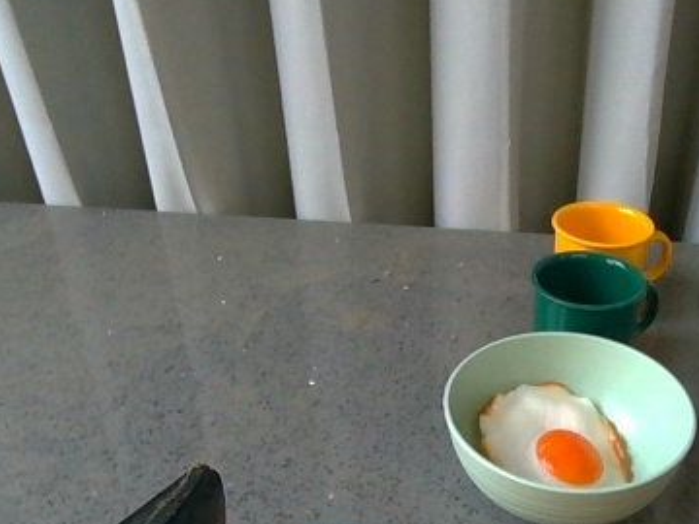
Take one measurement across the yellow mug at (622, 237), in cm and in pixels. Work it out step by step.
Real span ≈ 9.7 cm
Edge pixels: (554, 217), (673, 253)
Span in pixels = √((673 − 554)² + (253 − 217)²) = 124 px
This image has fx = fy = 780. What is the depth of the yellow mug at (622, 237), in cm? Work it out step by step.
Distance = focal length × real span ÷ span in pixels = 780 × 9.7 ÷ 124 = 61.0 cm
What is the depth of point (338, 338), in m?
0.56
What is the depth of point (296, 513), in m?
0.41
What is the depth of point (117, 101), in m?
0.71
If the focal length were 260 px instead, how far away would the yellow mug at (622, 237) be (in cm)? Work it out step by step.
Distance = focal length × real span ÷ span in pixels = 260 × 9.7 ÷ 124 = 20.3 cm
